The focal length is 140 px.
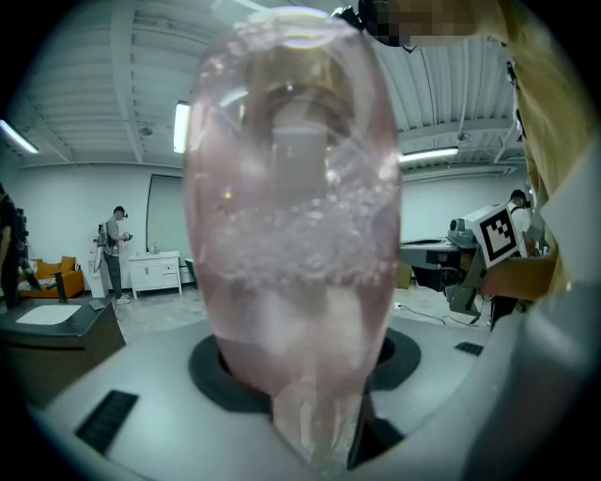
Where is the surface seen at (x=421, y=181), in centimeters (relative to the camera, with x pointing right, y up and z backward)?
(295.6, 143.7, -281.3)

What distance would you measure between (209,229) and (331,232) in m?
0.08

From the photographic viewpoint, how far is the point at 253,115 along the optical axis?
7.2 centimetres

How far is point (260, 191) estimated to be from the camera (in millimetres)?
77

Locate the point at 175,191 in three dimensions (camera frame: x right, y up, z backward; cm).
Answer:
(-296.0, 110.3, -251.5)

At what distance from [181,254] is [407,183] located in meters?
5.85

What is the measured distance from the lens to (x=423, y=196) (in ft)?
9.30

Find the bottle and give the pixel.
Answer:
(291, 235)

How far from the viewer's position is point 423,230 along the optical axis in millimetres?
2889

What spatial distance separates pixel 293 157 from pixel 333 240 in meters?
0.05

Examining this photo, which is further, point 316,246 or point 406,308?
point 406,308

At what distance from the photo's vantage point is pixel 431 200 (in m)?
2.71

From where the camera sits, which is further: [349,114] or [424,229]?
[424,229]

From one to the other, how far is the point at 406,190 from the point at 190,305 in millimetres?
5347

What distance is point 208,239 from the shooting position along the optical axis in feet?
0.27

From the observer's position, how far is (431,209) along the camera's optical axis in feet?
8.96

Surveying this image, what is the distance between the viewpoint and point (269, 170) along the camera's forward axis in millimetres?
75

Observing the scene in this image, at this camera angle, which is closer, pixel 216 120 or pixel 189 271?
pixel 216 120
